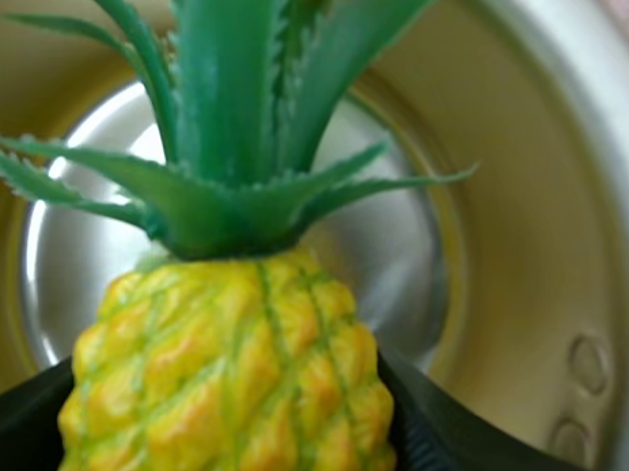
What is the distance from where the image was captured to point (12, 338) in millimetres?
154

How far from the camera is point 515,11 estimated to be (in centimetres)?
7.4

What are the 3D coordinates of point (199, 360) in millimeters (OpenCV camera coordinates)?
(-17, 18, 77)

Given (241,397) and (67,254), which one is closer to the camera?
(241,397)

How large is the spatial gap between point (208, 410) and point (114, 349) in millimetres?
20

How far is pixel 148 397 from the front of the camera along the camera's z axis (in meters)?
0.076

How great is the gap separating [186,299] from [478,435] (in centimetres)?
4.8

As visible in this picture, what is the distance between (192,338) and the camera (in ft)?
0.257

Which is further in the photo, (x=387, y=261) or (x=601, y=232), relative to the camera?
(x=387, y=261)

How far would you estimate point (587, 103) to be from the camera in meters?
0.074

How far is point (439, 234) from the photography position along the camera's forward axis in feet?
0.487

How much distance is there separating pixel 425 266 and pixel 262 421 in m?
0.086

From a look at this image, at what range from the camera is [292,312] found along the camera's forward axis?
0.085 meters

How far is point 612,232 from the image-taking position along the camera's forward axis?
7.8 cm

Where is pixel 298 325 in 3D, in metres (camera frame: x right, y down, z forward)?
(-0.003, 0.014, 0.084)

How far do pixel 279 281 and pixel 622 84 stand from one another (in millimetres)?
58

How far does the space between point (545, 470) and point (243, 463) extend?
0.039 meters

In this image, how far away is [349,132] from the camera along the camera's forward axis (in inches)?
5.76

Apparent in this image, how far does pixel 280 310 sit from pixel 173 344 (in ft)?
0.057

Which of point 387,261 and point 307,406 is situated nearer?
point 307,406

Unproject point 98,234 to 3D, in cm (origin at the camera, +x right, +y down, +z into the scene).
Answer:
(-6.4, 0.0, 15.5)
